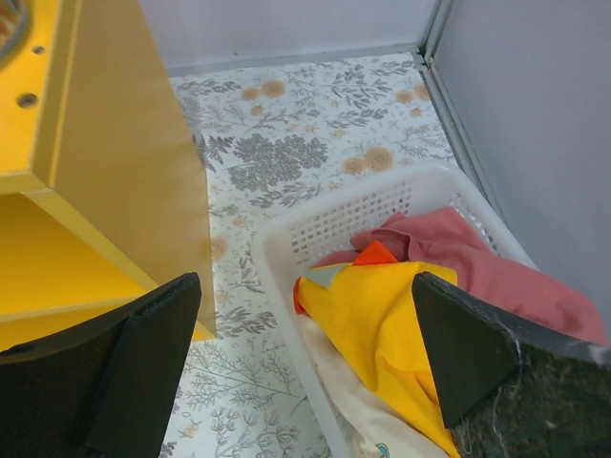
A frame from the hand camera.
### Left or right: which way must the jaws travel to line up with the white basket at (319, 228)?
right

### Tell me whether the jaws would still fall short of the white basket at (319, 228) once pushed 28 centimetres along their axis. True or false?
False

